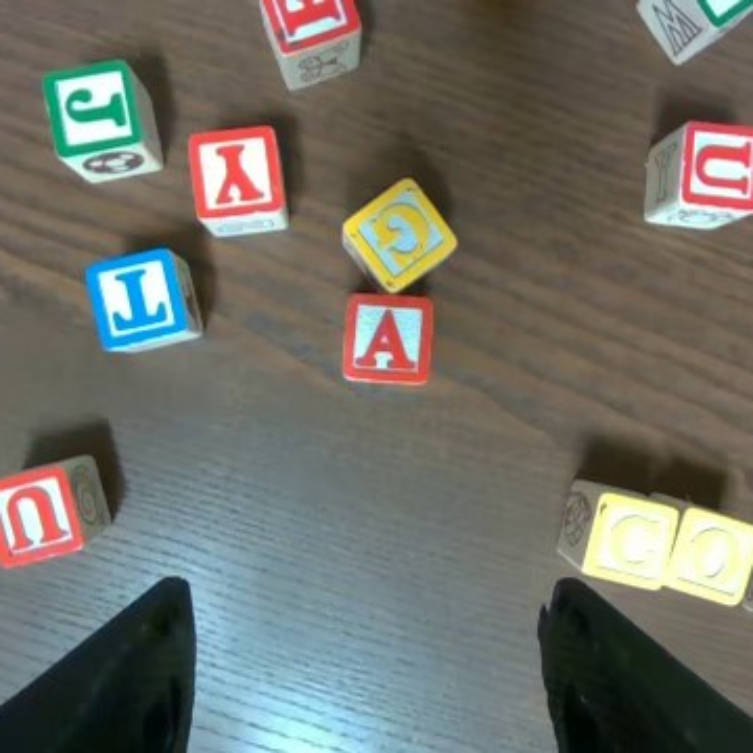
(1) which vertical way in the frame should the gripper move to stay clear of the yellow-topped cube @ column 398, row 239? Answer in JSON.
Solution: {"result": "down"}
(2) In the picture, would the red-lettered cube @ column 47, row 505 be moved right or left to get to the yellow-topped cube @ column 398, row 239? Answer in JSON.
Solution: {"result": "right"}
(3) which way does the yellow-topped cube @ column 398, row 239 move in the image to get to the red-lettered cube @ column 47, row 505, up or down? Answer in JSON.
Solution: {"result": "down"}
